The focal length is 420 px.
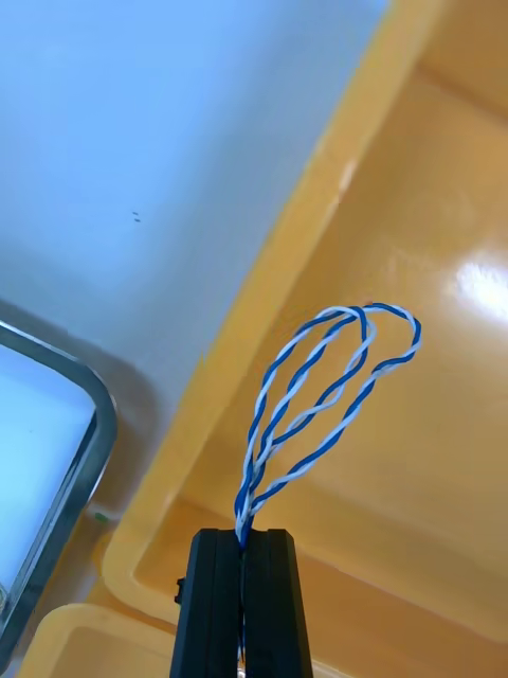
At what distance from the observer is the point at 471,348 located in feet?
0.76

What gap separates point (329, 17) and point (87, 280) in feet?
0.58

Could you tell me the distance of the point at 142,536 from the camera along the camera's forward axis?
19.4cm

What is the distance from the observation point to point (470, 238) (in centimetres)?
21.6

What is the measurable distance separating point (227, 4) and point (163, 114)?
0.06 metres

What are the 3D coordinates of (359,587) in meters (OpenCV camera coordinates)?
(0.076, 0.164, 0.273)

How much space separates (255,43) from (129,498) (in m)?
0.26

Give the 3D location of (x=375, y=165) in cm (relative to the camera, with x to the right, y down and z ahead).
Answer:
(6.6, -8.7, 20.9)

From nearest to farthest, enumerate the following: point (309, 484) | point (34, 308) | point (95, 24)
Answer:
point (95, 24)
point (34, 308)
point (309, 484)

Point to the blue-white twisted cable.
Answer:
[255,459]

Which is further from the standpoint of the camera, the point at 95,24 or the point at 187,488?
the point at 187,488

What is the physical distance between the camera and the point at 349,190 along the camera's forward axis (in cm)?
21.2

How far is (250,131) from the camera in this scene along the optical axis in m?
0.21

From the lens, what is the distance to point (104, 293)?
231mm

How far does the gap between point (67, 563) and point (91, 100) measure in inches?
11.20

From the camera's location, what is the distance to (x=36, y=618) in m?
0.29

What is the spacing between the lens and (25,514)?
0.27m

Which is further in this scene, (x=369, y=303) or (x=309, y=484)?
(x=309, y=484)
